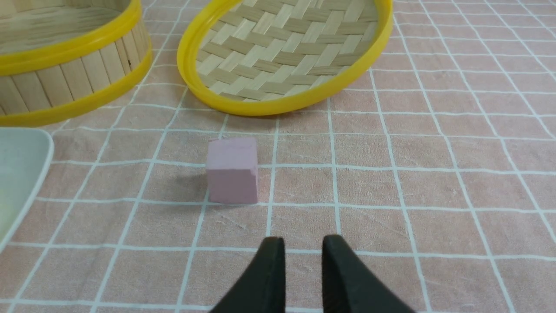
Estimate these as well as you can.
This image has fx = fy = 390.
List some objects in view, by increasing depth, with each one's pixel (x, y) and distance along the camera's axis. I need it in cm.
1. pink cube: [232, 168]; 26.4 cm
2. white bowl: [26, 154]; 30.5 cm
3. yellow bamboo basket: [60, 60]; 33.8 cm
4. yellow woven basket lid: [244, 57]; 42.8 cm

